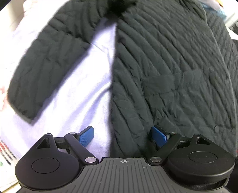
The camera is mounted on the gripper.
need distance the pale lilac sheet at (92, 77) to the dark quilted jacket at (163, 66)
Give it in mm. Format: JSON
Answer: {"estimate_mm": 121}
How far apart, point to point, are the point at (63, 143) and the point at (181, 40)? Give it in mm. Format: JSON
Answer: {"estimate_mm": 265}
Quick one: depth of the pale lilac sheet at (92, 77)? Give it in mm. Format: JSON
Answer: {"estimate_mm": 182}
